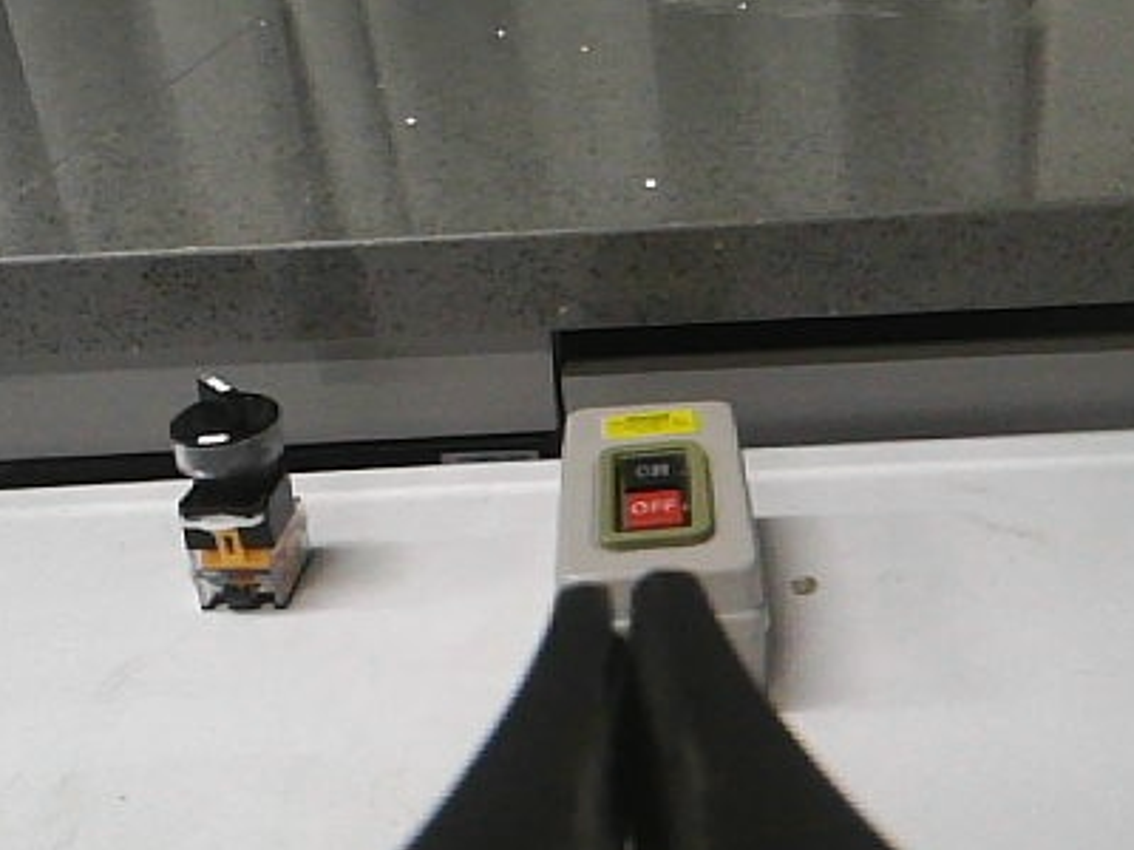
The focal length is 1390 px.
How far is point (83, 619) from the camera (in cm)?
46.5
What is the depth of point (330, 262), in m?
0.511
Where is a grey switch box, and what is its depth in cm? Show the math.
Position in the image: (653, 471)
Edges: (559, 542), (755, 542)
Size in pixels = 755 - 559 = 196 px
Physical size ≈ 5.6 cm
Distance from the camera = focal length · physical size / size in pixels = 1390 · 5.6 / 196 = 39.7 cm
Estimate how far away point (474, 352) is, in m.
0.538
